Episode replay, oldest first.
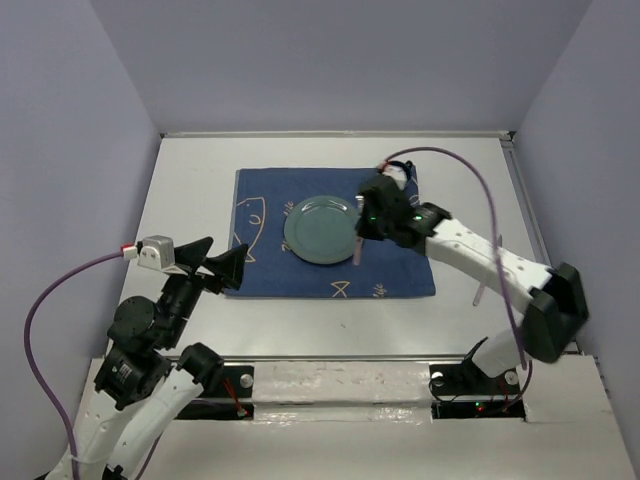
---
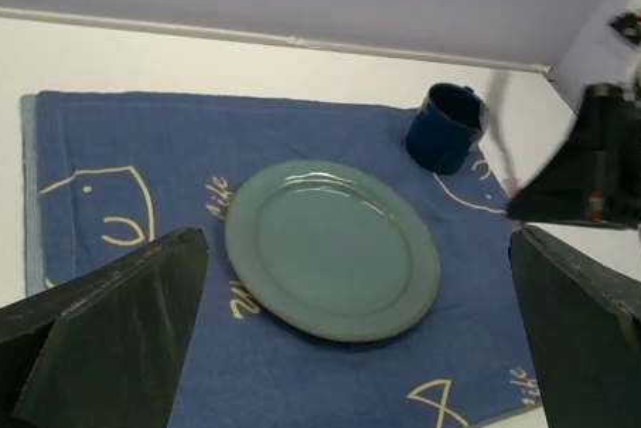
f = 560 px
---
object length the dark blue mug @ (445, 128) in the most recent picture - 0.121 metres.
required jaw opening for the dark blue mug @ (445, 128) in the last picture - 0.082 metres.
